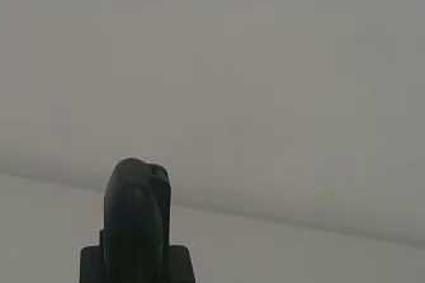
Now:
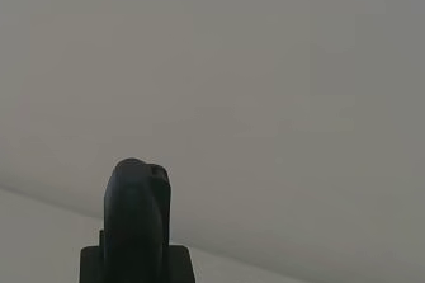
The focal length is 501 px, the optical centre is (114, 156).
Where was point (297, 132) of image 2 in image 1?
[81, 83]
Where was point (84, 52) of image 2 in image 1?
out of view
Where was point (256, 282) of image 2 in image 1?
[56, 191]
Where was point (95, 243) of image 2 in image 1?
on the gripper
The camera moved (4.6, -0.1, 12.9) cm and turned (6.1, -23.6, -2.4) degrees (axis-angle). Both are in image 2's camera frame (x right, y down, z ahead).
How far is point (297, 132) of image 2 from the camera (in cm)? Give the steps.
In image 1: (81, 83)
Lens distortion: small
Without the rotation = (81, 83) rotated by (-6.1, 23.6, 2.4) degrees = (296, 138)
Parallax in y = 138 − 132 = 6 px, too small to triangulate
Depth by eye ≈ 39.0 cm
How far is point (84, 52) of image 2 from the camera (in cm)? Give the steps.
In image 1: out of view, so can't triangulate
Depth by eye ≈ 51.0 cm
